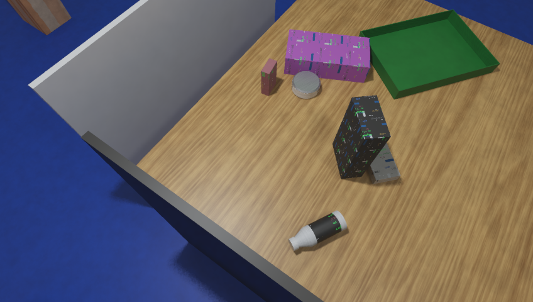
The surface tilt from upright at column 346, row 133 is 0°.
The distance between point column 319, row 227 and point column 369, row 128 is 9.9 inches.
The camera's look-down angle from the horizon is 63°.
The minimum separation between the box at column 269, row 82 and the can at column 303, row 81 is 1.9 inches.
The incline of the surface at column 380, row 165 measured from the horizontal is 0°.
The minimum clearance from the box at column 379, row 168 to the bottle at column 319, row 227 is 5.4 inches.
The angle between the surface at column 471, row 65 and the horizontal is 0°.
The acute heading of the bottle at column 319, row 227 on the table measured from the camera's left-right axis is 26°.
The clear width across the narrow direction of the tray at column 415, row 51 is 9.9 inches.
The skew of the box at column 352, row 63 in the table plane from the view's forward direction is 84°.
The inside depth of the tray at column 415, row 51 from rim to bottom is 1.5 inches.
